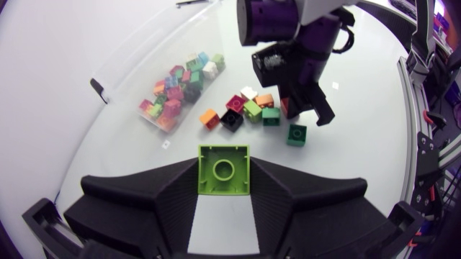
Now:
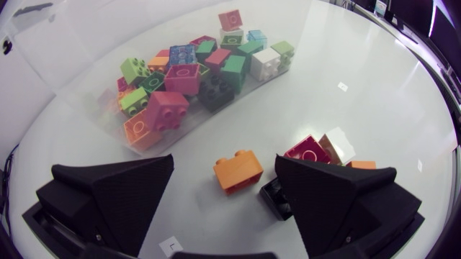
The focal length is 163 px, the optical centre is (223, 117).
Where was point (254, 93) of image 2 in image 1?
[210, 86]
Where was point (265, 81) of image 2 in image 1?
[214, 78]
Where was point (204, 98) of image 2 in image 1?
[187, 98]
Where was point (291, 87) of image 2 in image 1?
[228, 76]
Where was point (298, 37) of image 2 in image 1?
[221, 49]
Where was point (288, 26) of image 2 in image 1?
[211, 50]
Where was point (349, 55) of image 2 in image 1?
hidden
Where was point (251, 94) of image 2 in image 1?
[208, 88]
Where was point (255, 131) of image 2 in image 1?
[214, 103]
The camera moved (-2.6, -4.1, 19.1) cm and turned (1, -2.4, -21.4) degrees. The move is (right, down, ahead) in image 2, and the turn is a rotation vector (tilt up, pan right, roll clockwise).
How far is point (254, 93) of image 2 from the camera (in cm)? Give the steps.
Same point in image 1: (210, 86)
Lens distortion: small
With the camera's turn undone = (210, 86) rotated by (-1, 2.4, 21.4) degrees = (228, 88)
Parallax in x = 228 - 254 = -26 px
Pixels from centre = 228 - 223 = 5 px
Depth = (focal length * move right - pixels from centre * move ahead) / parallax = (163 * (-2.6) - 5 * 19.1) / (-26) = (-423.8 - 95.5) / (-26) = -519.3 / (-26) = 20.0 cm
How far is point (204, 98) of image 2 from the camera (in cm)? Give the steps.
Same point in image 1: (187, 98)
Lens distortion: small
With the camera's turn undone = (187, 98) rotated by (-1, 2.4, 21.4) degrees = (203, 90)
Parallax in y = 90 - 98 = -8 px, too small to triangulate
Estimated depth ≈ 14.4 cm
